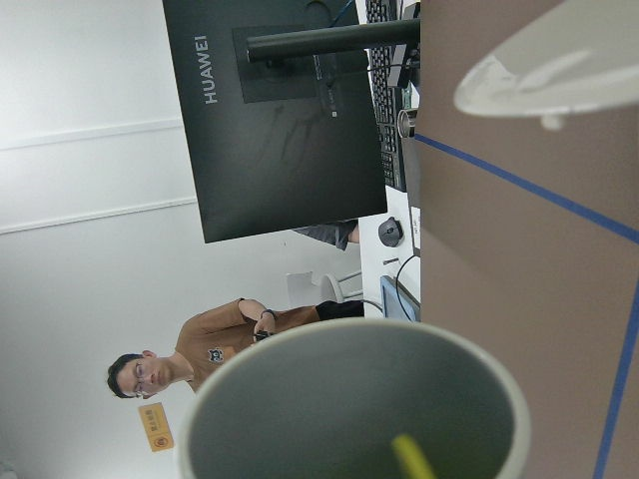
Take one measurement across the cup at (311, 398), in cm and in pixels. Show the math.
Actual span: about 10.2 cm
Opposite edges: (196, 398), (524, 398)
Span in the image = 524 - 196 = 328 px
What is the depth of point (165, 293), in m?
2.760
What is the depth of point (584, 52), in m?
0.370
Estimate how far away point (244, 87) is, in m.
0.736
